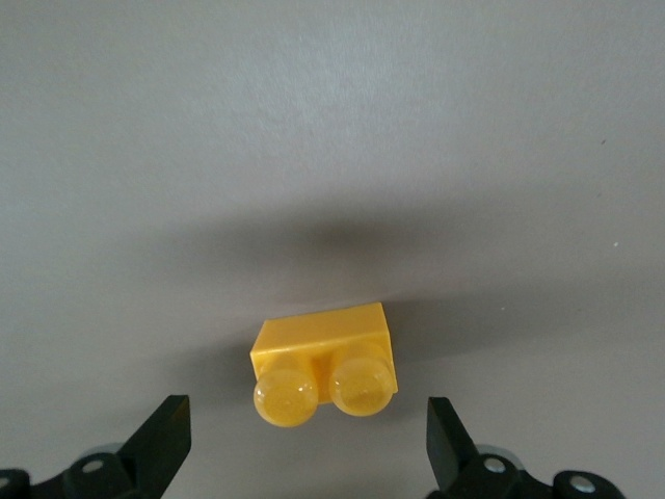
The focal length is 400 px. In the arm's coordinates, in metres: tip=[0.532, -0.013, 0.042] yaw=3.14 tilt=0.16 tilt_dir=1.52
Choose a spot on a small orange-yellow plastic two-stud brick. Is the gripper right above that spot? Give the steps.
Small orange-yellow plastic two-stud brick: at (323, 366)
Going straight down, the gripper lands at: (310, 405)
Offset right in the image ≈ 0.005 m
Offset up in the image ≈ 0.008 m
Image right, in the arm's axes = (cos(yaw), sin(yaw)) = (cos(3.14), sin(3.14)) = (-1.000, 0.002)
Image up, in the arm's axes = (-sin(yaw), cos(yaw)) = (-0.002, -1.000)
Move = offset right * image right + offset up * image up = 0.005 * (-1.000, 0.002) + 0.008 * (-0.002, -1.000) = (-0.005, -0.008) m
Target = tip + move = (0.532, -0.013) + (-0.005, -0.008) = (0.527, -0.021) m
Length of the move = sqrt((-0.005)^2 + (-0.008)^2) = 0.009 m
Lined up (within 0.02 m)? 0.009 < 0.02, so yes
